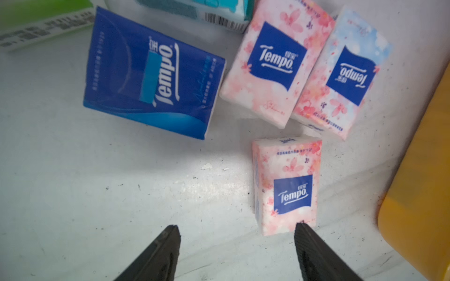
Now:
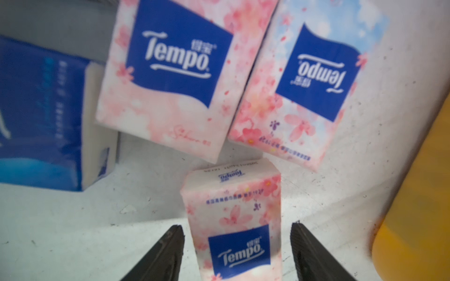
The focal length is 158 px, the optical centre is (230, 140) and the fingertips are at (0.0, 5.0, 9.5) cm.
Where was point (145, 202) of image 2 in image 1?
[219, 162]
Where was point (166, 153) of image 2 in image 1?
[238, 127]
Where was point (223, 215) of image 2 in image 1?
[286, 164]
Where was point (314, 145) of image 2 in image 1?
[346, 120]
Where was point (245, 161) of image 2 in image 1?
[292, 135]
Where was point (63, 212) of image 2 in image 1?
[164, 164]
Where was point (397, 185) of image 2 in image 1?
[396, 165]
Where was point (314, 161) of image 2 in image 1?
[345, 132]
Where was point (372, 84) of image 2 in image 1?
[379, 87]
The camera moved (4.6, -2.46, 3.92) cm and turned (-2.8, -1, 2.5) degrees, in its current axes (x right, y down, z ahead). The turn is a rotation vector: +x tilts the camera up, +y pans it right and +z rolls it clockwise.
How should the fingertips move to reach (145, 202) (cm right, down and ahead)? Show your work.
Match in image 1: (219, 162)
Lens distortion: small
With the camera's turn undone = (219, 162) rotated by (2.8, 1, -2.5) degrees = (223, 155)
Parallax in x = 223 - 145 = 78 px
Pixels from centre = 223 - 230 = -7 px
Depth = (focal length · move right - pixels from centre · move ahead) / parallax = (158 · 4.6 - (-7) · 3.92) / 78 = (726.8 - (-27.44)) / 78 = 754.24 / 78 = 9.7 cm
Right of the camera ≈ -5.2 cm
Down from the camera ≈ 3.6 cm
Offset = (right, down, depth) - fingertips = (-5.2, 3.6, 9.7) - (0.0, 5.0, 9.5) = (-5.2, -1.4, 0.2) cm
Between the fingers? no
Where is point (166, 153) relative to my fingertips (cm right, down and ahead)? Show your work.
Match in image 1: (238, 127)
Lens distortion: small
With the camera's turn undone = (238, 127) rotated by (2.8, 1, -2.5) degrees = (240, 119)
Parallax in x = 240 - 166 = 74 px
Pixels from centre = 240 - 230 = 10 px
Depth = (focal length · move right - pixels from centre · move ahead) / parallax = (158 · 4.6 - 10 · 3.92) / 74 = (726.8 - 39.2) / 74 = 687.6 / 74 = 9.3 cm
Right of the camera = (x - centre x) · depth / focal length = (166 - 230) · 9.3 / 158 = -3.8 cm
Down from the camera = (y - centre y) · depth / focal length = (153 - 140) · 9.3 / 158 = 0.8 cm
Offset = (right, down, depth) - fingertips = (-3.8, 0.8, 9.3) - (0.0, 5.0, 9.5) = (-3.8, -4.2, -0.2) cm
Between the fingers? no
